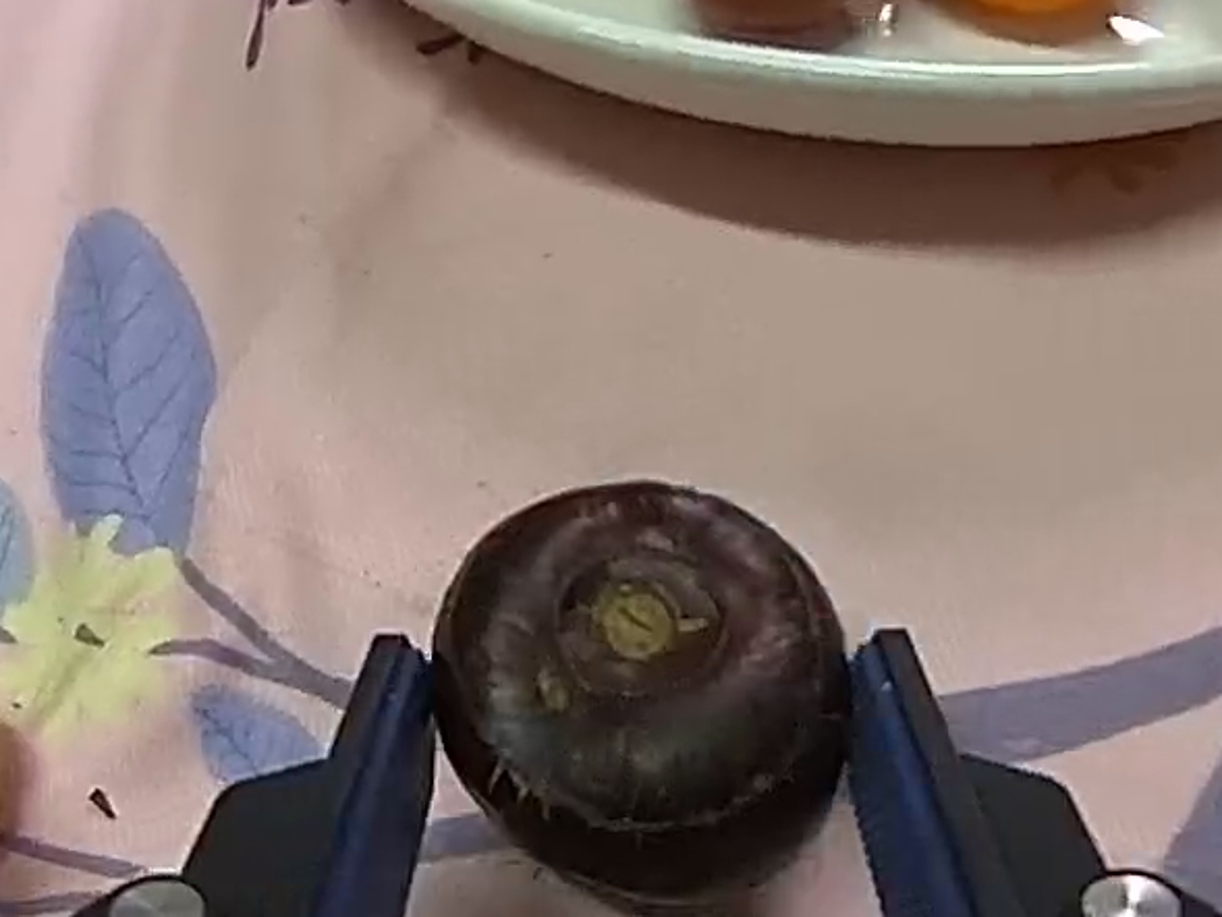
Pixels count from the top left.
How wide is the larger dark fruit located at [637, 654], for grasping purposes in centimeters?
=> Around 4.2 cm.
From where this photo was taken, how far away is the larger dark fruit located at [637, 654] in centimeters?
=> Around 11.7 cm.
